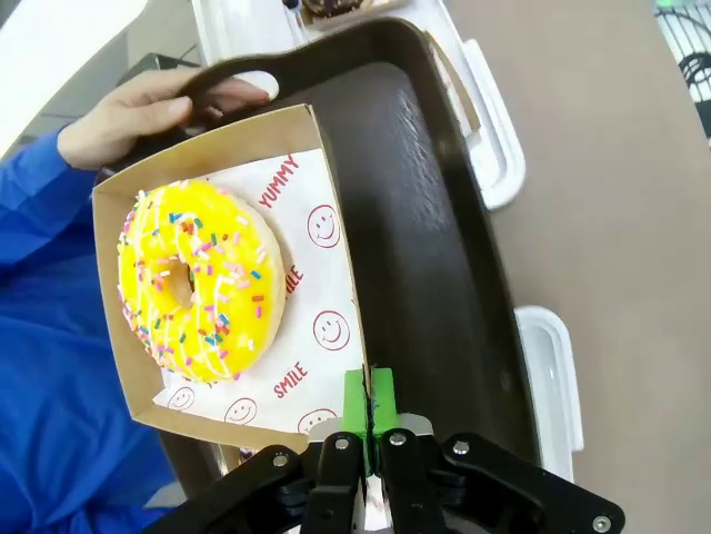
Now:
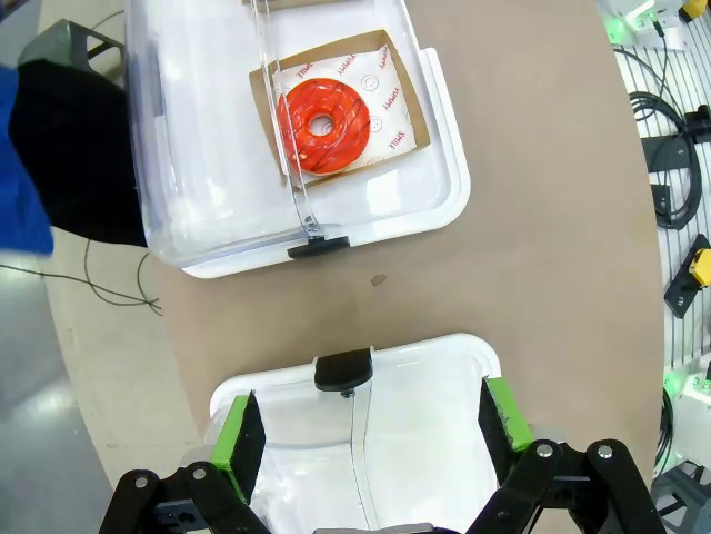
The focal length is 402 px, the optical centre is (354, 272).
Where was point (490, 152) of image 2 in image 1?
[543, 130]
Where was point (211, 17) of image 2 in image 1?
[277, 42]
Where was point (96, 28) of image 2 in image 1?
[183, 57]
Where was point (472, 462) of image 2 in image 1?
[549, 434]
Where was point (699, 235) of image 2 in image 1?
out of view
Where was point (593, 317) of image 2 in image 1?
[664, 285]
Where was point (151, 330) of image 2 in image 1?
hidden
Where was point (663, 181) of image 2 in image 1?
out of view
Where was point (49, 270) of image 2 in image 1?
hidden
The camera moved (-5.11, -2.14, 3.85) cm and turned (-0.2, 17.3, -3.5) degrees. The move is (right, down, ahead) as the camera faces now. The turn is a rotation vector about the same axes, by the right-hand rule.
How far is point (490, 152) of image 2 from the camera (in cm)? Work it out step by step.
In image 1: (543, 130)
Lens distortion: too large to triangulate
Depth by eye ≈ 39.1 cm
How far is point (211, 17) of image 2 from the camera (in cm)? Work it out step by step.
In image 1: (277, 42)
Lens distortion: too large to triangulate
Depth by eye ≈ 37.4 cm
